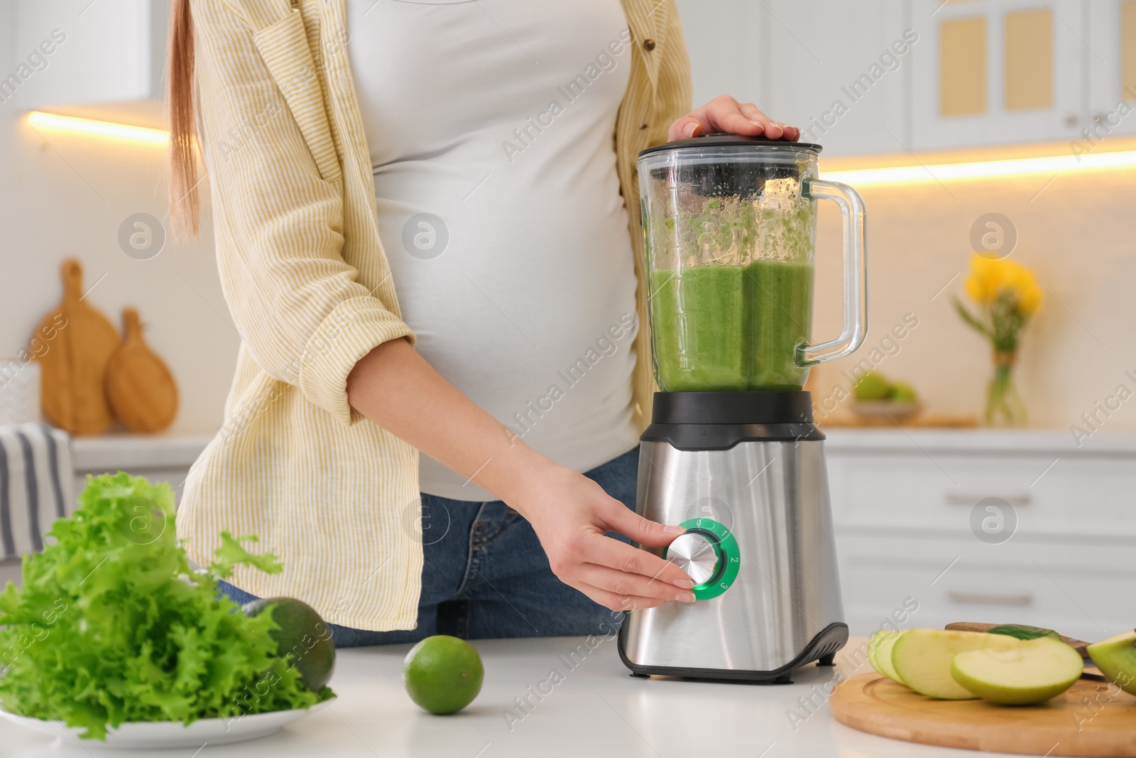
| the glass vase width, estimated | 0.059 metres |
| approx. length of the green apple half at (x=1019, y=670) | 0.082 metres |
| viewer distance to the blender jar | 1.198 metres |
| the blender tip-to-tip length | 0.374 metres |
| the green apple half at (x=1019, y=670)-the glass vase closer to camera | the green apple half |
